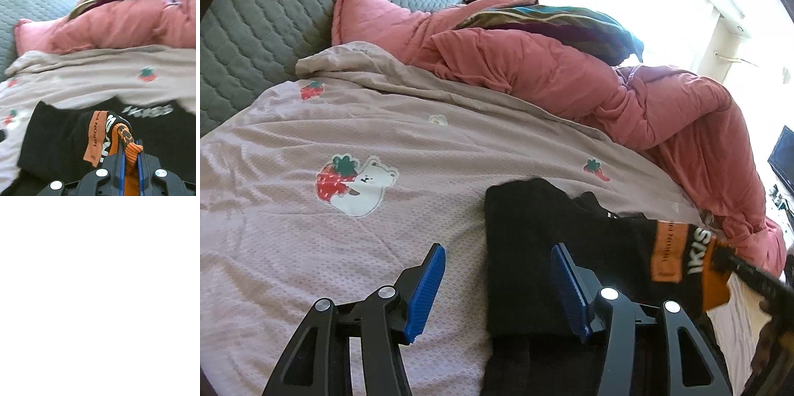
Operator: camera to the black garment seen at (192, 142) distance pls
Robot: Approx. 20.0 centimetres.
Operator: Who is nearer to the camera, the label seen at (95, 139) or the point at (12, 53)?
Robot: The label seen at (95, 139).
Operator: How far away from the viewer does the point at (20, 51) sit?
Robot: Approx. 70.9 centimetres.
